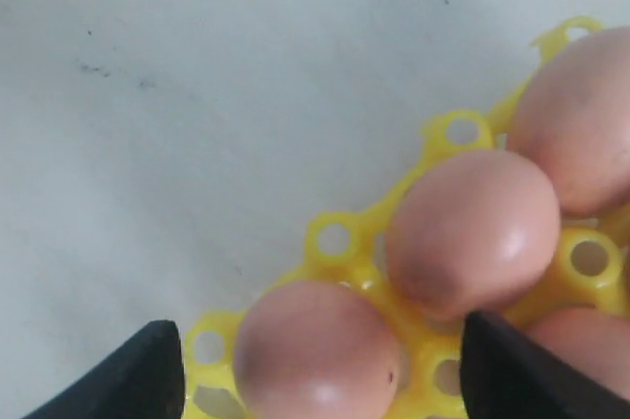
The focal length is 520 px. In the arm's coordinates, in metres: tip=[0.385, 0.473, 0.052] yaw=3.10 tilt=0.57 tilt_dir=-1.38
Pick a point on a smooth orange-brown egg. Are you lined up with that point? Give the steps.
Smooth orange-brown egg: at (317, 361)
Spot straight below the gripper: (322, 354)
Error right in the picture ≈ -0.001 m
Error up in the picture ≈ -0.001 m
Picture right, in the arm's axes = (cos(yaw), sin(yaw)) = (cos(3.10), sin(3.10)) = (-0.999, 0.042)
Picture up, in the arm's axes = (-sin(yaw), cos(yaw)) = (-0.042, -0.999)
Move = error right × picture right + error up × picture up = -0.001 × (-0.999, 0.042) + (-0.001) × (-0.042, -0.999) = (0.001, 0.001) m
Target = tip + move = (0.385, 0.473) + (0.001, 0.001) = (0.386, 0.474) m
Distance to move = √(0.001² + 0.001²) = 0.001 m
Lined up (within 0.02 m)? 0.001 < 0.02, so yes
